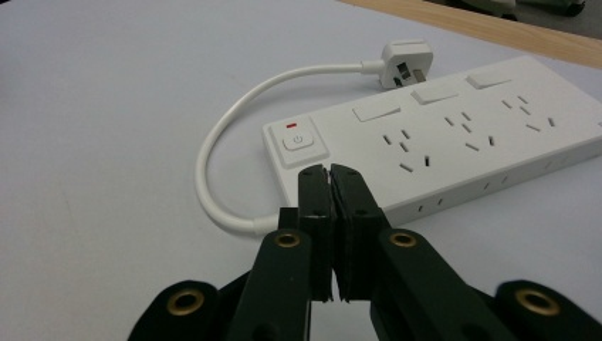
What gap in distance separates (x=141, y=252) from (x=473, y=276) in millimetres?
185

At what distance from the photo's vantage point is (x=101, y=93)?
0.277m

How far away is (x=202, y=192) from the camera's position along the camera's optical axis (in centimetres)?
19.5

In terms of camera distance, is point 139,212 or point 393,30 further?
point 393,30

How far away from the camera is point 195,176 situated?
0.205 meters

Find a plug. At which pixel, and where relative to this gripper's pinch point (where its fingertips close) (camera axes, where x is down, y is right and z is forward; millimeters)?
[406, 63], offset (-91, 73, 123)

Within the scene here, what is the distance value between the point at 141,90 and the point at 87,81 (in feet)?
0.199

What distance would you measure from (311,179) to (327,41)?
249mm

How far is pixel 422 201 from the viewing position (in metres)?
0.168

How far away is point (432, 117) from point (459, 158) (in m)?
0.036

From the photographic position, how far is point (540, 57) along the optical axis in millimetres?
274

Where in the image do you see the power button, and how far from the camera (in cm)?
(298, 139), 19.0 cm

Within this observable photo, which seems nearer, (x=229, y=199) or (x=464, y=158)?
(x=464, y=158)

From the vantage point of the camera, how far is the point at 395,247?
0.226 ft

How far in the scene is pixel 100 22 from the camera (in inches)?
14.35

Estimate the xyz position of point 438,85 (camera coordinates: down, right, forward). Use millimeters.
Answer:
(-60, 98, 217)

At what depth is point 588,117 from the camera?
0.193 m

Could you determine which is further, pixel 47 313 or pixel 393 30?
pixel 393 30

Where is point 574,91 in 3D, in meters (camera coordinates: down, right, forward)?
(-0.054, 0.187, 0.208)
